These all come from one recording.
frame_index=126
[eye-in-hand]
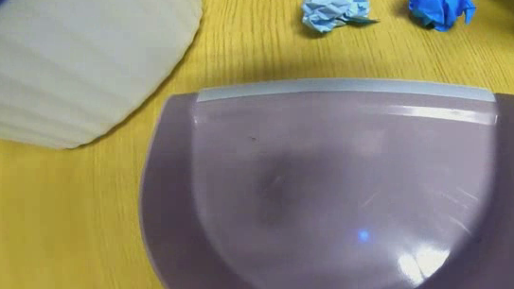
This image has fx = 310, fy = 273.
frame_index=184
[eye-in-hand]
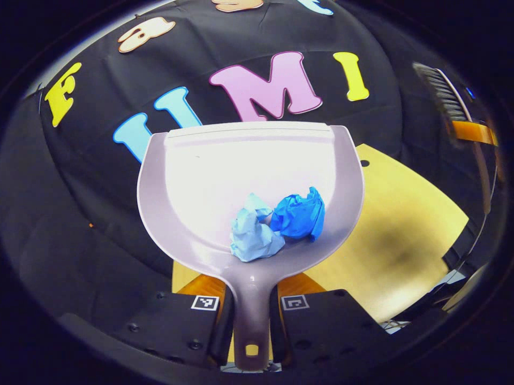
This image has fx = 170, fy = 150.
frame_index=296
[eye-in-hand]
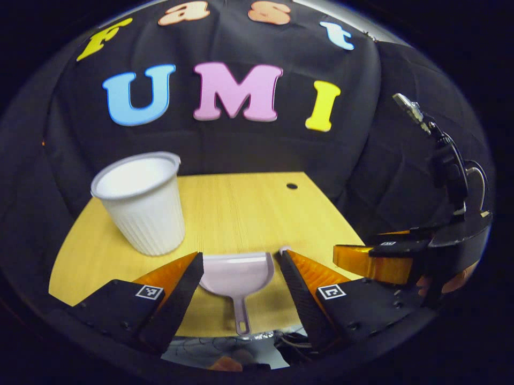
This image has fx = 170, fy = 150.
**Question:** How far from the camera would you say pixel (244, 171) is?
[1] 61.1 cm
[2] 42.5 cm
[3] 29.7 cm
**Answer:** 1

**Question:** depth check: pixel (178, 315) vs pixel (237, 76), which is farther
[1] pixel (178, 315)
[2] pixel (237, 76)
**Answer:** 2

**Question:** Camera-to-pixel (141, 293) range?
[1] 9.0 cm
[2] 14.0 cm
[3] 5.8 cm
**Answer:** 3

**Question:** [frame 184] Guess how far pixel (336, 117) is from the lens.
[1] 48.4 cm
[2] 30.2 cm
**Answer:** 1

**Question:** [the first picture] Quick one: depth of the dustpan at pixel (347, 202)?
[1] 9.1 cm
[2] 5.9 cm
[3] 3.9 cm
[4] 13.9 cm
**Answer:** 4

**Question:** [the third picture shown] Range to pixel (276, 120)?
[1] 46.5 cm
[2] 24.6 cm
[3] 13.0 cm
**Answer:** 1

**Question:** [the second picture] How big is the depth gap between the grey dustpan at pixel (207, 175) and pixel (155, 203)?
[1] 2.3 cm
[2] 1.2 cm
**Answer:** 1

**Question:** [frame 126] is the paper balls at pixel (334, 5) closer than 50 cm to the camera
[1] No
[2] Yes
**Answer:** 2

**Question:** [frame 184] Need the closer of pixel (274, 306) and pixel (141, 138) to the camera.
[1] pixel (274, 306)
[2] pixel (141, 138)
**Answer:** 1

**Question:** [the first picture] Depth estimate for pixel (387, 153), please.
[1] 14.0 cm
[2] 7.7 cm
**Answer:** 1

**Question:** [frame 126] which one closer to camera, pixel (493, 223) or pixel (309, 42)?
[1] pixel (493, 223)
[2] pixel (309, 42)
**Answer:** 1

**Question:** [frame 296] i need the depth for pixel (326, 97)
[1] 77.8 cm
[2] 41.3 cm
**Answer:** 2

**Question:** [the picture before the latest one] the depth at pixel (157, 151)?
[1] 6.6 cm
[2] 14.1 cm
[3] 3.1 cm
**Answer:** 2

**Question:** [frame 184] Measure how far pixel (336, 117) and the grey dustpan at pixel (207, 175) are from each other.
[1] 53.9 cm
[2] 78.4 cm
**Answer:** 1

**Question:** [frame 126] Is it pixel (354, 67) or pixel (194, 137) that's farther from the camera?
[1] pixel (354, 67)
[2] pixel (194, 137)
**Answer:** 1

